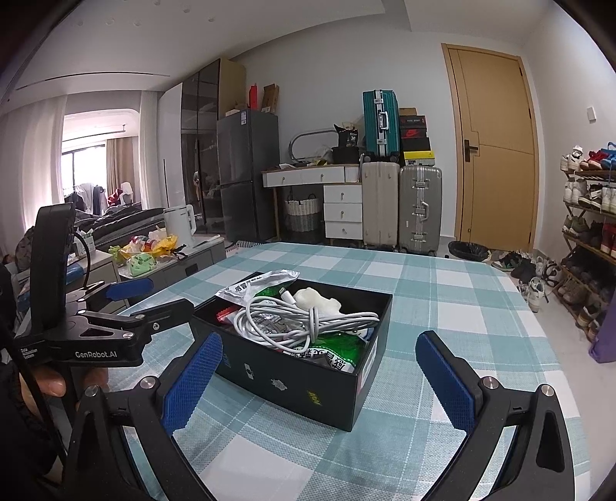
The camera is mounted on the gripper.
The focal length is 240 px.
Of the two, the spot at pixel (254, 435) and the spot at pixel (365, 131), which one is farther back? the spot at pixel (365, 131)
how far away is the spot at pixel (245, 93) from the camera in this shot 7.4ft
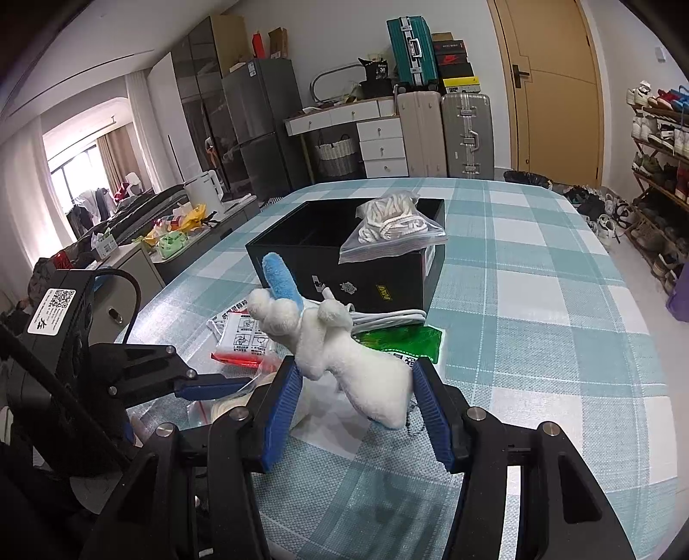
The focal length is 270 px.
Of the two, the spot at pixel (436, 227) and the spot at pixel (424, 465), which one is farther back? the spot at pixel (436, 227)
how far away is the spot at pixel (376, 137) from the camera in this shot 5.6ft
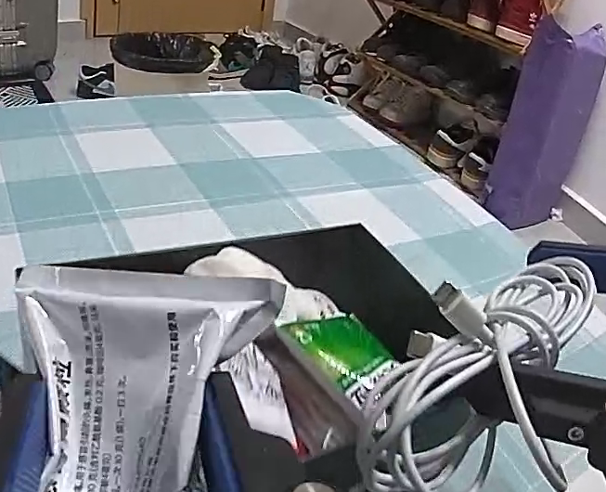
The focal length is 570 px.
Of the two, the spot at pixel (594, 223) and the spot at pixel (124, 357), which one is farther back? the spot at pixel (594, 223)
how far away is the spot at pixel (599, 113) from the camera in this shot 4.8ft
